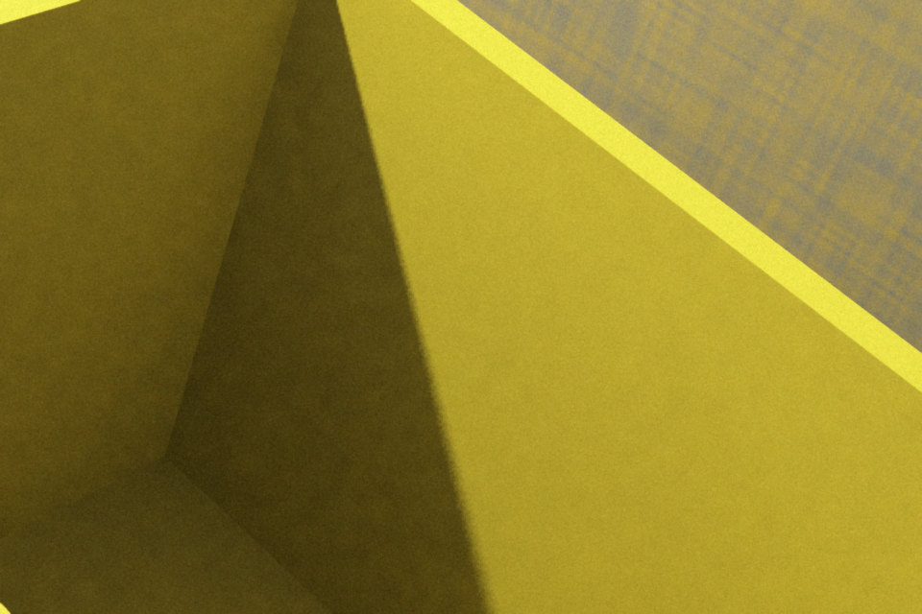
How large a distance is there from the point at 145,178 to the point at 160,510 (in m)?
0.112

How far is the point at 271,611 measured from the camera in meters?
0.552

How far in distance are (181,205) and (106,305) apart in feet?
0.097

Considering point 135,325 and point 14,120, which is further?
point 135,325

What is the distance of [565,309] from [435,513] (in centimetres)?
7.5

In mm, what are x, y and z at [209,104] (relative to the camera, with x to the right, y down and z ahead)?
(-57, -46, 491)

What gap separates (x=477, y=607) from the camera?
1.705 feet

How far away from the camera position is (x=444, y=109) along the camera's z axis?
1.552 feet

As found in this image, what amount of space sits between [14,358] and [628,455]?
14.2 centimetres

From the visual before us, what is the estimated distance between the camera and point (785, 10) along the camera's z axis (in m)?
0.903

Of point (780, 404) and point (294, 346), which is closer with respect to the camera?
point (780, 404)

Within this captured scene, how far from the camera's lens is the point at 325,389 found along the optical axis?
1.738 ft

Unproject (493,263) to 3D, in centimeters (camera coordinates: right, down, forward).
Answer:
(0.7, -1.0, 47.9)

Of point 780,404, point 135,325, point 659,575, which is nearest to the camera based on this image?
point 780,404

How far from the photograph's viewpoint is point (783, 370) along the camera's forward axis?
43.6 cm

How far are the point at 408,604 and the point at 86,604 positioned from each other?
79 millimetres

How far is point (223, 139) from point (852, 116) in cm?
45.8

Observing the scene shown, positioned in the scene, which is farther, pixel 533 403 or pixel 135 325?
pixel 135 325

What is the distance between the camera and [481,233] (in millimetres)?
478

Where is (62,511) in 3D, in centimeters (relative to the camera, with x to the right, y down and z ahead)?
(-10.2, 5.2, 55.6)

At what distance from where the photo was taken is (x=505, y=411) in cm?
49.1

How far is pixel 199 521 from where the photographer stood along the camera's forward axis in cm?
56.8

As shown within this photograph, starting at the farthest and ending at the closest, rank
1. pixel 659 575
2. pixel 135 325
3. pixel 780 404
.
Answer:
pixel 135 325 > pixel 659 575 > pixel 780 404
